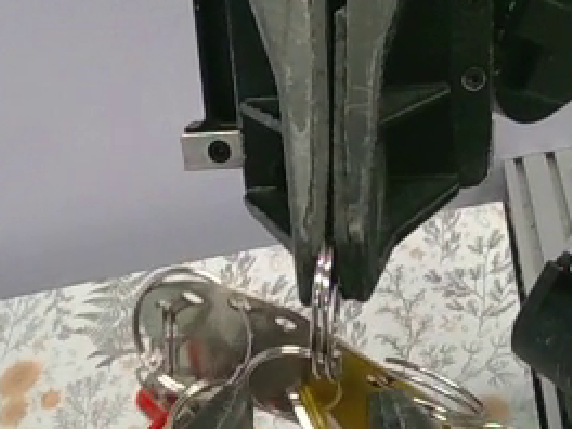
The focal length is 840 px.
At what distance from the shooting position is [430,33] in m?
0.196

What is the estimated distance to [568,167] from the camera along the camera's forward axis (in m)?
0.787

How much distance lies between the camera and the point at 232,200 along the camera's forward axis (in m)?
0.882

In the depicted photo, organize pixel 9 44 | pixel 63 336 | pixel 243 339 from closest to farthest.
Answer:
pixel 243 339, pixel 9 44, pixel 63 336

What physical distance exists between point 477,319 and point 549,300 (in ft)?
0.632

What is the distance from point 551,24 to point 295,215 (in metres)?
0.194

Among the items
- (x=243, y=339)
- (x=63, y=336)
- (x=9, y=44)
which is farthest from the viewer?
(x=63, y=336)

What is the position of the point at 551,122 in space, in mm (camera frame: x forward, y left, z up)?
(796, -251, 86)

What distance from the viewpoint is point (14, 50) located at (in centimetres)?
78.6

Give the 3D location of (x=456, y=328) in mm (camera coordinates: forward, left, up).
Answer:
(688, -141, -95)

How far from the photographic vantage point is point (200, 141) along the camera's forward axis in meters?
0.220

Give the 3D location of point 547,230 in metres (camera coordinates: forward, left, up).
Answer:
(0.736, -0.230, -0.015)

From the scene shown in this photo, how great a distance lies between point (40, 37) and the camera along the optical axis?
0.776m

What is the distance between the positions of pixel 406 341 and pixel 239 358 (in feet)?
1.837

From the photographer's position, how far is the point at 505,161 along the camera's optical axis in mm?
824

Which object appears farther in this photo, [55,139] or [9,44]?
[55,139]

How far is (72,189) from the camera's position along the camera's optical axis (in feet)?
2.894

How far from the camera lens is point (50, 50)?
2.569ft

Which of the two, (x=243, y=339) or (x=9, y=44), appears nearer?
(x=243, y=339)

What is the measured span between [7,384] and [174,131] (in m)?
0.294

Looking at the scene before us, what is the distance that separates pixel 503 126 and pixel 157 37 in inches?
13.02

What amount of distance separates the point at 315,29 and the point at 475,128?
0.061 m
